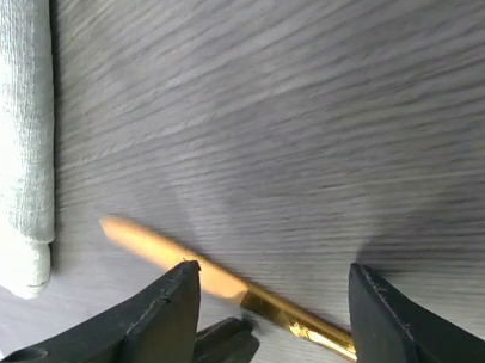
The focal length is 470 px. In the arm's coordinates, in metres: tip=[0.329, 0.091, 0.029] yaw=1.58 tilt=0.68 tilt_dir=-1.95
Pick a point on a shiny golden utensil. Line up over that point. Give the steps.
Shiny golden utensil: pixel (132, 235)
Going straight down, the gripper lands at: (302, 246)
Error right in the picture ≈ -0.102 m
Error up in the picture ≈ -0.044 m (measured parallel to the ground, though from here the point appears above the landing spot)
Picture right, in the arm's axes = (cos(yaw), sin(yaw)) = (cos(1.58), sin(1.58)) = (-0.009, 1.000)
Picture up, in the arm's axes = (-sin(yaw), cos(yaw)) = (-1.000, -0.009)
Move = error right × picture right + error up × picture up = -0.102 × (-0.009, 1.000) + (-0.044) × (-1.000, -0.009) = (0.045, -0.102) m
Target = tip + move = (0.329, 0.091) + (0.045, -0.102) = (0.374, -0.011) m
Length of the move = √(0.045² + (-0.102)²) = 0.111 m
Lined up before the move (within 0.02 m)? 0.111 ≥ 0.02, so no
